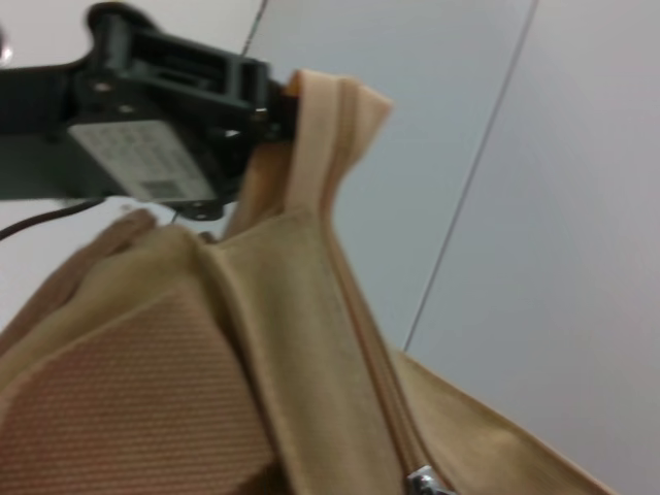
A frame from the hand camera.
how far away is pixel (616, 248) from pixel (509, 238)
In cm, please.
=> 8.1
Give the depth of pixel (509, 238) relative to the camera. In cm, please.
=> 50.5
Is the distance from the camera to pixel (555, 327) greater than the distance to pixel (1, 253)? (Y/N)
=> N
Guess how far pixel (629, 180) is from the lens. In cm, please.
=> 46.2
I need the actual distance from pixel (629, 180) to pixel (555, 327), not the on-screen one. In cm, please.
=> 12.0
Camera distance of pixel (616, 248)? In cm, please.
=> 45.1
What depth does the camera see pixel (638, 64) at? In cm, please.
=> 48.7
